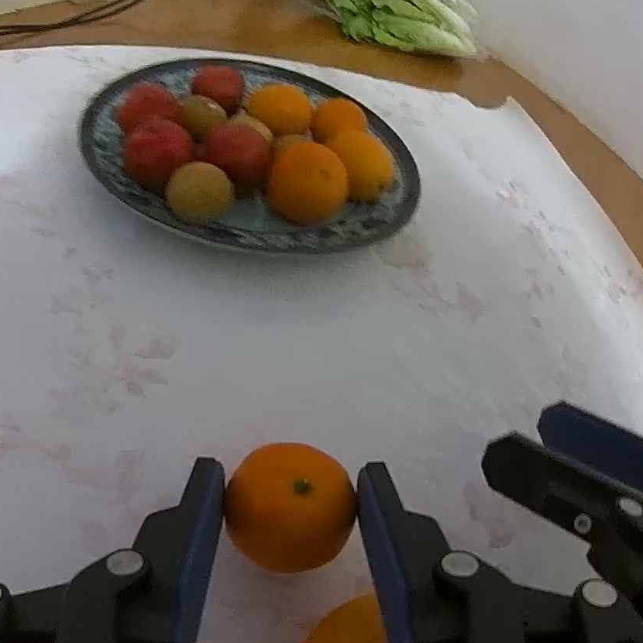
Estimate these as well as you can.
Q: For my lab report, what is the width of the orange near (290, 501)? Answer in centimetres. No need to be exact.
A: 3
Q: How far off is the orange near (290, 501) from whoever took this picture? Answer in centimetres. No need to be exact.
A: 11
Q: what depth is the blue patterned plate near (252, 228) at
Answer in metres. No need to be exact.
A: 0.20
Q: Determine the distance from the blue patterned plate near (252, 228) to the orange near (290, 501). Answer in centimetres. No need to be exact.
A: 13
